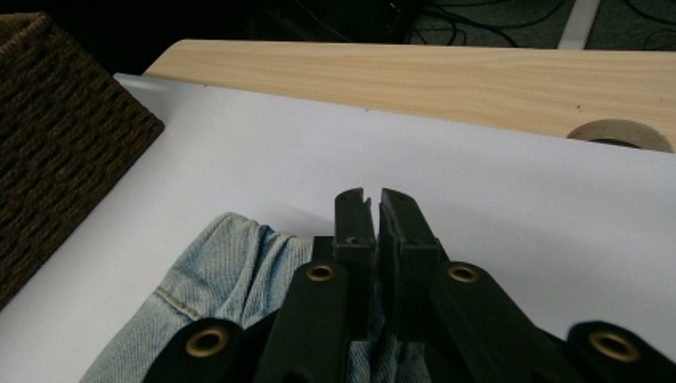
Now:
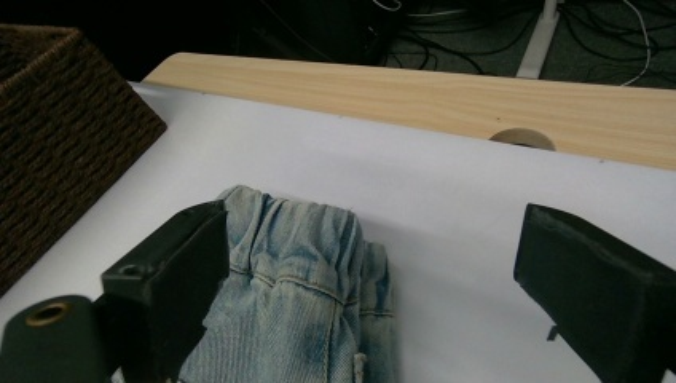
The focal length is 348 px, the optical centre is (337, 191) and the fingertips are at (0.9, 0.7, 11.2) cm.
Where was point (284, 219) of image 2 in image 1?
[288, 265]
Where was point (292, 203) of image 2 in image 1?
[301, 242]
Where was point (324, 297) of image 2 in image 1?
out of view
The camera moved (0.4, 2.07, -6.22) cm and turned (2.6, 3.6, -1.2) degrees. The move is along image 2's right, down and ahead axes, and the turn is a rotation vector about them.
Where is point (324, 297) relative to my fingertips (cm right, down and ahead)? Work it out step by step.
Same point in image 1: out of view, so can't triangulate
Estimated depth ≈ 15.7 cm
Right of the camera = (x - centre x) * depth / focal length = (324 - 337) * 15.7 / 348 = -0.6 cm
Down from the camera = (y - centre y) * depth / focal length = (297 - 191) * 15.7 / 348 = 4.8 cm
Offset = (right, down, depth) - fingertips = (-0.6, 4.8, 15.7) - (0.9, 0.7, 11.2) = (-1.5, 4.1, 4.5) cm
Between the fingers? no
